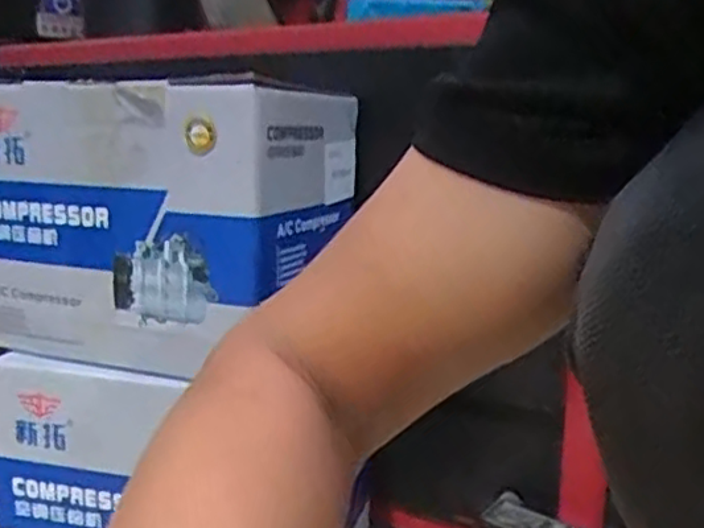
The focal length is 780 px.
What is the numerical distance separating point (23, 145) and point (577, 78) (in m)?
0.48

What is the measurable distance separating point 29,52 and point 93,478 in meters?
0.62

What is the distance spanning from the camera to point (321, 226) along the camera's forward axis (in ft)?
2.11

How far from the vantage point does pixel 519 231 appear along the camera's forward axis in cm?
26.4

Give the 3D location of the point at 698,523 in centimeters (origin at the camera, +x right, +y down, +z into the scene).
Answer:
(8.1, 6.0, 18.2)

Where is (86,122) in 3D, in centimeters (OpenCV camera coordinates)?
(-19.7, -10.6, 57.5)

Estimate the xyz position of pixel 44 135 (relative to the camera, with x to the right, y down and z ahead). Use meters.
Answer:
(-0.236, -0.099, 0.592)

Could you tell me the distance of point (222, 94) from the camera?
0.54 metres

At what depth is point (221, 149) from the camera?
1.799 ft

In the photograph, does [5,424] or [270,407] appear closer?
[270,407]

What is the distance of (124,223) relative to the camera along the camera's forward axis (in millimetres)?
580

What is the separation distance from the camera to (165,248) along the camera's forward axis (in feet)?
1.86

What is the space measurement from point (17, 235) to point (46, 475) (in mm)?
193

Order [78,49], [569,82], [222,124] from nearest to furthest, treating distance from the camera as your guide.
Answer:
[569,82], [222,124], [78,49]

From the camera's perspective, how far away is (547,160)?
25.5cm

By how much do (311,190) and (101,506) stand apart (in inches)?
11.72

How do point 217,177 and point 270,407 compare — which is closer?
point 270,407

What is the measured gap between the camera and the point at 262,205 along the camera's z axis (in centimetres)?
54.6

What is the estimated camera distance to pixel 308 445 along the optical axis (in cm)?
28.4

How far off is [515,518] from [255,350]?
416mm

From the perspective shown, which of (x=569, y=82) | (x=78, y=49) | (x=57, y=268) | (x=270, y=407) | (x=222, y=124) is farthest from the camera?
(x=78, y=49)

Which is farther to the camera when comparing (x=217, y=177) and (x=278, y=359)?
(x=217, y=177)

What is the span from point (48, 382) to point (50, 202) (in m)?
0.14
